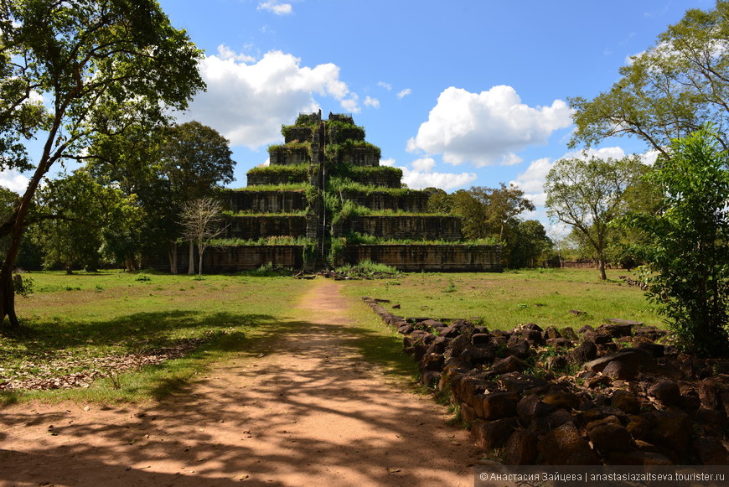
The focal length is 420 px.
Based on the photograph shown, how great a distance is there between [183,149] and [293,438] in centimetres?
3305

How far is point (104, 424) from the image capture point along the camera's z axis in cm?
457

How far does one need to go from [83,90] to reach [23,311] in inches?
281

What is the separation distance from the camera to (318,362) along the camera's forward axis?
717 centimetres

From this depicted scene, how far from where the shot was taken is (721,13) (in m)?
13.5

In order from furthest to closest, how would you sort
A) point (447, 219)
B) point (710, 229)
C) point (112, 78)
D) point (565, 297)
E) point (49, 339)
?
point (447, 219), point (565, 297), point (112, 78), point (49, 339), point (710, 229)

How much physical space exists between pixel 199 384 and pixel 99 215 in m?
7.97

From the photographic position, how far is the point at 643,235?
654cm

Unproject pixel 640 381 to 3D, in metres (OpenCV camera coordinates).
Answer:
(3.04, 1.52, 4.60)

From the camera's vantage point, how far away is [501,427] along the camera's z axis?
379 centimetres

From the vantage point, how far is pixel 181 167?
3316 cm

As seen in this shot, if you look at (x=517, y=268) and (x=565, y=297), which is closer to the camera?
(x=565, y=297)

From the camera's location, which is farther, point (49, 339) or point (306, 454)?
point (49, 339)

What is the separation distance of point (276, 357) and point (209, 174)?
2979 centimetres

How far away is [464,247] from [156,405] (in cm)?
3256

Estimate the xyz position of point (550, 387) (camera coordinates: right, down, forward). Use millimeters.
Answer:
(1888, 1459, 4230)

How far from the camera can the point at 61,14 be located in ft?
32.2

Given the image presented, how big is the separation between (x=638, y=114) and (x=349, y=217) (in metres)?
23.4

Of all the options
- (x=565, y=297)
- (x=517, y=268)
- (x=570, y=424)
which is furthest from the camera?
(x=517, y=268)

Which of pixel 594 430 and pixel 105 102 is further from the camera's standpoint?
pixel 105 102

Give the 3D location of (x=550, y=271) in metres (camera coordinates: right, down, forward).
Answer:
(17.78, 2.64, 39.84)

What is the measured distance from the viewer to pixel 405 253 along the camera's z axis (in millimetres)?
34250

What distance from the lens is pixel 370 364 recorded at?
7047 millimetres
